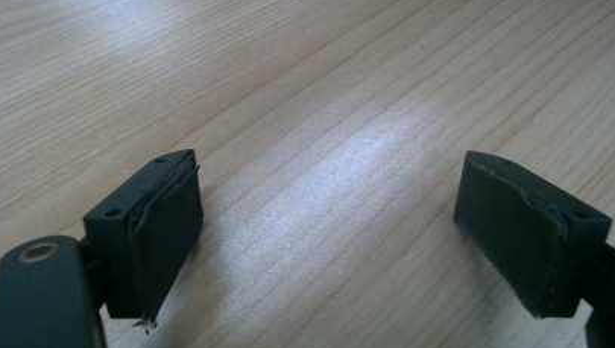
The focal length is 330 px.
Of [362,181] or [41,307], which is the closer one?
[41,307]

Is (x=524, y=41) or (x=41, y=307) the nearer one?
(x=41, y=307)

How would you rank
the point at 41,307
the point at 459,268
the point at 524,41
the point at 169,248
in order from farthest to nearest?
the point at 524,41 > the point at 459,268 > the point at 169,248 > the point at 41,307

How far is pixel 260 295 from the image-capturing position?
9.4cm

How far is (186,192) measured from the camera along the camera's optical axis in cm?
8.3

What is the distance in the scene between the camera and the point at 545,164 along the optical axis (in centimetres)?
11.3

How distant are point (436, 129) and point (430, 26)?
52 mm

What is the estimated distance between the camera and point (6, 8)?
139 millimetres

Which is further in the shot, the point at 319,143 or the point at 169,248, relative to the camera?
the point at 319,143

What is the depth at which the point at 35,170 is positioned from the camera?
4.28 inches

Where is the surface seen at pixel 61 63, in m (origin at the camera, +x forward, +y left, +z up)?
(0.128, 0.096, 0.043)

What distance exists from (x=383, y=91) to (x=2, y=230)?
134 mm

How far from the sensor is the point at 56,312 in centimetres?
4.9

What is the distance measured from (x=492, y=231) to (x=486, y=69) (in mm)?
79

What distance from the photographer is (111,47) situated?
131mm

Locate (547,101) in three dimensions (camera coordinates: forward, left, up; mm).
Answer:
(125, -92, 28)

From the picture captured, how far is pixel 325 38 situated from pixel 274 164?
0.200 ft

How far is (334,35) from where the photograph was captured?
0.448ft

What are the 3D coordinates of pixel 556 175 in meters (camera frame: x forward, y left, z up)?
(0.112, -0.085, -0.001)

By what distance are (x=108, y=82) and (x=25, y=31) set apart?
48 millimetres

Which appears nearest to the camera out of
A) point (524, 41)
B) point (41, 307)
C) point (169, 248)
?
point (41, 307)

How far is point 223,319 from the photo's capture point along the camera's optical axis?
0.09 m

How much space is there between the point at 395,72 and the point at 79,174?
0.390ft
